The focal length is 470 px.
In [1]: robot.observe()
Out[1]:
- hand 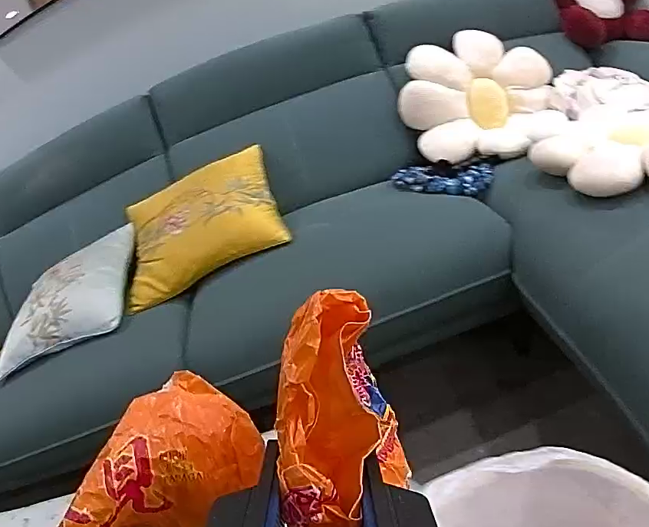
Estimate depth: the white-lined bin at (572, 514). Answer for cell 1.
0.353 m

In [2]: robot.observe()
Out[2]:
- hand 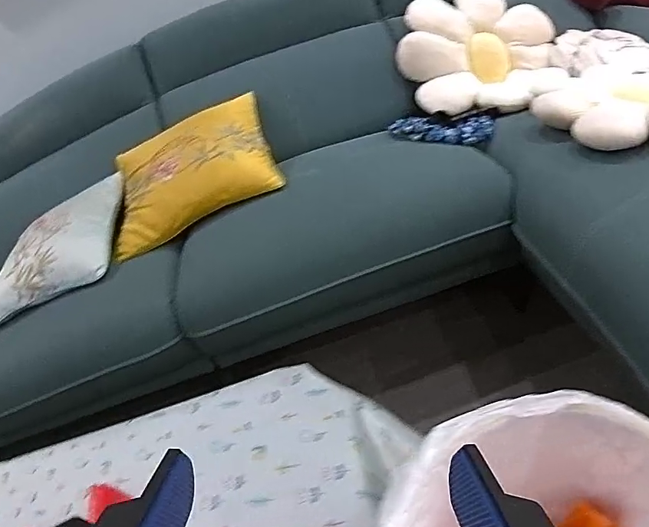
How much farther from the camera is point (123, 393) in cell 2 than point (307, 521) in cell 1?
0.825 m

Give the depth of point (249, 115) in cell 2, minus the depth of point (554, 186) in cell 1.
0.289 m

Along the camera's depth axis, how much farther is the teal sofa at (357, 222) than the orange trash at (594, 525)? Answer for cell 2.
0.552 m

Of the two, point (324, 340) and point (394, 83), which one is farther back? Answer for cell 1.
point (394, 83)

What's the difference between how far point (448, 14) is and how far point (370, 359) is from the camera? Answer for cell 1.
0.407 m

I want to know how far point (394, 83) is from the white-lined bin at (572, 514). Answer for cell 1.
1.303 m

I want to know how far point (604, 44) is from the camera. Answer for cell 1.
1.348 m

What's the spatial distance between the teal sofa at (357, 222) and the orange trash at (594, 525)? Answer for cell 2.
0.660 m

